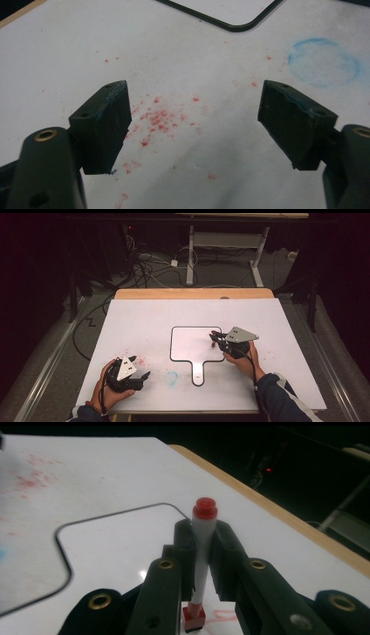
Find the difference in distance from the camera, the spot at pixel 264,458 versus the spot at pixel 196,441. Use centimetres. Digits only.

41.2

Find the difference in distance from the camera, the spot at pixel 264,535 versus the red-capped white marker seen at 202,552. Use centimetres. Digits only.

20.2

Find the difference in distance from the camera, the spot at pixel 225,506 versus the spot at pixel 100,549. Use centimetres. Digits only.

13.7

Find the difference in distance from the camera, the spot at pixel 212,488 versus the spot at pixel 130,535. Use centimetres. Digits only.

15.6

